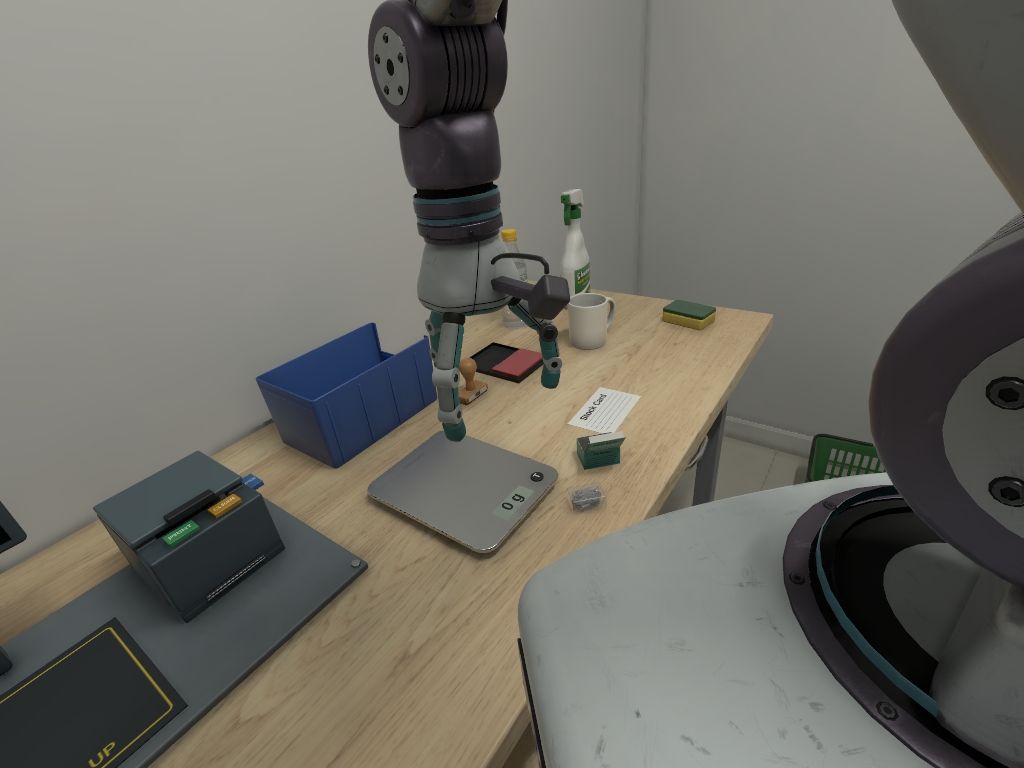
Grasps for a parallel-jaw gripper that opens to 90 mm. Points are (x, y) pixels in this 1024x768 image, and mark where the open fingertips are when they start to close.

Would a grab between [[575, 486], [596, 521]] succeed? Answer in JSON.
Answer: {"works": true}

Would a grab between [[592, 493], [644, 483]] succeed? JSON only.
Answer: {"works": false, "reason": "finger_hits_object"}

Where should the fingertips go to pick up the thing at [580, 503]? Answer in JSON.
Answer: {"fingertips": [[559, 506], [614, 497]]}

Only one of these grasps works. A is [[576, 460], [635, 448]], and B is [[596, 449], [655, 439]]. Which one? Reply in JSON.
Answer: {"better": "A", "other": "slips"}

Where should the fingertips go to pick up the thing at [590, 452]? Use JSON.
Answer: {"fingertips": [[575, 458], [632, 445]]}

